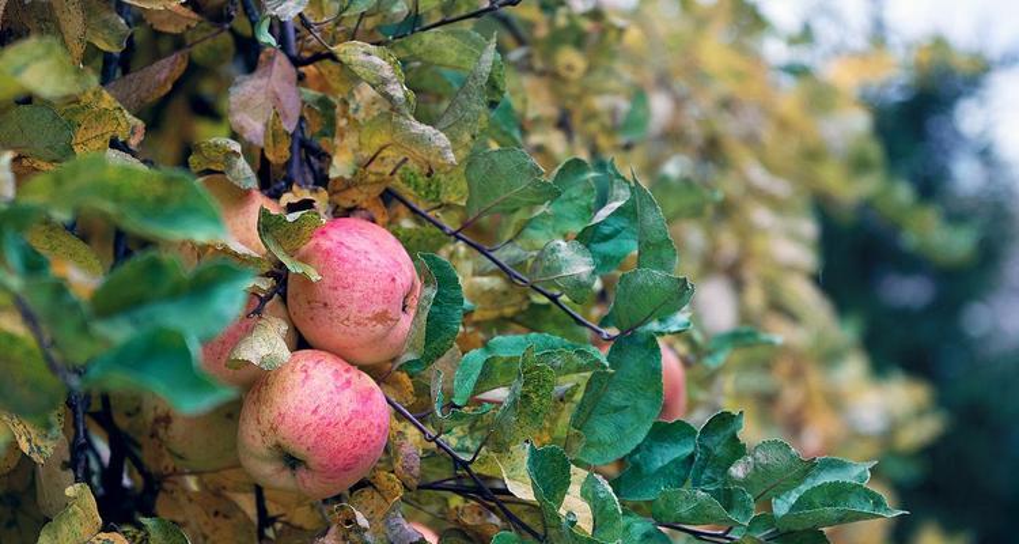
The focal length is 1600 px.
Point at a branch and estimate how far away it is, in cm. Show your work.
Location: (503, 267)
Edge pixels: (386, 191), (614, 337)
Apparent span = sqrt((614 - 386)**2 + (337 - 191)**2) = 271 px
Physical span ~ 14.2 cm
Depth = focal length * physical span / apparent span = 1600 * 14.2 / 271 = 83.8 cm
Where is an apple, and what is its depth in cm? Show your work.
Location: (313, 426)
Edge pixels: (241, 461), (381, 392)
Apparent span = sqrt((381 - 241)**2 + (461 - 392)**2) = 156 px
Physical span ~ 7.2 cm
Depth = focal length * physical span / apparent span = 1600 * 7.2 / 156 = 73.8 cm
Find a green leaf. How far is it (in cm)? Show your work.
Location: (129, 199)
Edge pixels: (29, 180), (219, 215)
Apparent span = sqrt((219 - 29)**2 + (215 - 180)**2) = 193 px
Physical span ~ 6.8 cm
Depth = focal length * physical span / apparent span = 1600 * 6.8 / 193 = 56.4 cm
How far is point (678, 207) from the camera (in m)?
1.073
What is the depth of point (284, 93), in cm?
79.7
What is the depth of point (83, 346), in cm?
53.5
